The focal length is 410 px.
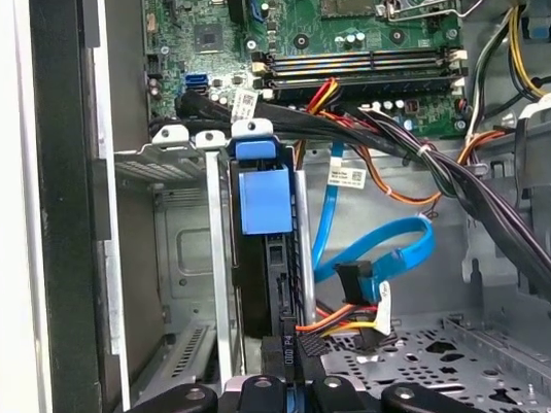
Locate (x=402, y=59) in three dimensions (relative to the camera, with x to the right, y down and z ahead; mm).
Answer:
(95, -111, 307)

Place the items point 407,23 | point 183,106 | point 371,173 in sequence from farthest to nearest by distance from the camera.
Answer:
1. point 407,23
2. point 371,173
3. point 183,106

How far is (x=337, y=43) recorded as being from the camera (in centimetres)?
31.4

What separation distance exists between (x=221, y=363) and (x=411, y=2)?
29.5 cm

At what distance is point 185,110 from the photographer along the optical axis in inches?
10.68

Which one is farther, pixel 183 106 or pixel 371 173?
pixel 371 173

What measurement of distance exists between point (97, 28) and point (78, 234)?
82 mm

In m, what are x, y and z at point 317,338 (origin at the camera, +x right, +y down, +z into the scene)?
(0.016, 0.051, 0.161)

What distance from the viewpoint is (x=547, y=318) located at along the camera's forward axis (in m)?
0.250

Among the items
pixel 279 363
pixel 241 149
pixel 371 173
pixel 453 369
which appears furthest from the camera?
pixel 371 173

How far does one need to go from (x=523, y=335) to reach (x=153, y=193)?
28.1cm

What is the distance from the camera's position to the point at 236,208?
0.175m

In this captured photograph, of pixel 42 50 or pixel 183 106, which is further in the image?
pixel 183 106

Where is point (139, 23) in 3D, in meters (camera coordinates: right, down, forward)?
(-0.102, -0.138, 0.301)

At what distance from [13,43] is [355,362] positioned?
36.2cm

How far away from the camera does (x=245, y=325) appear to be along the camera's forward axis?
177mm

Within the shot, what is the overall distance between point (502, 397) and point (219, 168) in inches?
7.14

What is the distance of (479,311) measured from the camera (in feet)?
1.087

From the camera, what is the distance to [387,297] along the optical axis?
0.622 ft

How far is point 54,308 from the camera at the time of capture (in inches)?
5.96

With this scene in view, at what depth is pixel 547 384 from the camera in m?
0.205

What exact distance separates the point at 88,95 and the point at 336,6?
229 mm
